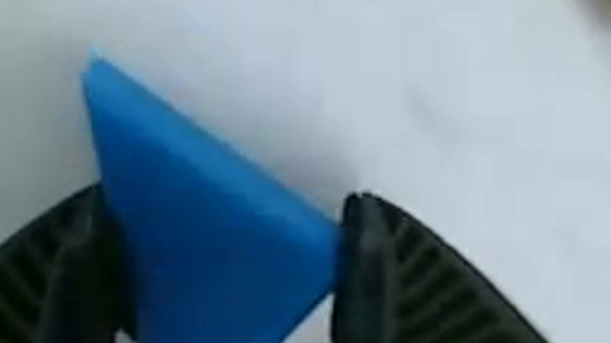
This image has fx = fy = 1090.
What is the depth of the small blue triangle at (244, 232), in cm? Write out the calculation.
True size: about 2.3 cm
Opposite edges: (126, 258), (326, 215)
Apparent size = sqrt((326 - 126)^2 + (258 - 215)^2) = 205 px
Distance = focal length * true size / apparent size = 1090 * 2.3 / 205 = 12.2 cm
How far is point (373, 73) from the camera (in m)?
0.117
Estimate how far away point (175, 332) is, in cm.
12.1
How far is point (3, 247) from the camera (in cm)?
11.0
